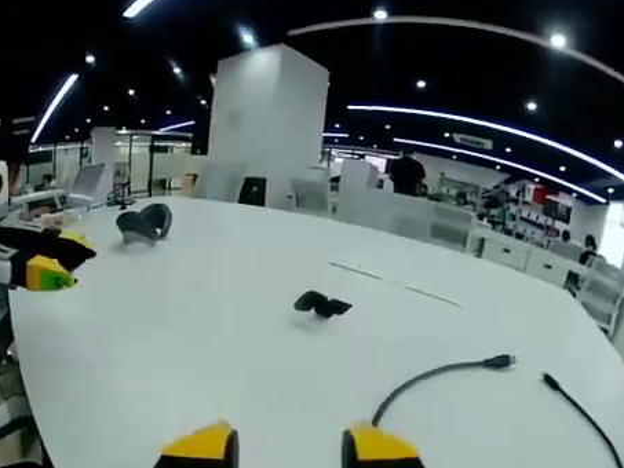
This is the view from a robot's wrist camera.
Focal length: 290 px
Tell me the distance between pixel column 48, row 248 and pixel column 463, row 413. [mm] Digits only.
434
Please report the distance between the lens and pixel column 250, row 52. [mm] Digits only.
2837
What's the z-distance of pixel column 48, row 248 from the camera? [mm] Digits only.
202
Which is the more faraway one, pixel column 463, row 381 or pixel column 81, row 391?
pixel column 463, row 381
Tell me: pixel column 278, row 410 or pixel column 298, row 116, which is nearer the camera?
pixel column 278, row 410
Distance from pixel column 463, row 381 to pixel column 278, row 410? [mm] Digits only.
199
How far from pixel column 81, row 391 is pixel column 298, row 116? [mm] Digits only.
3351
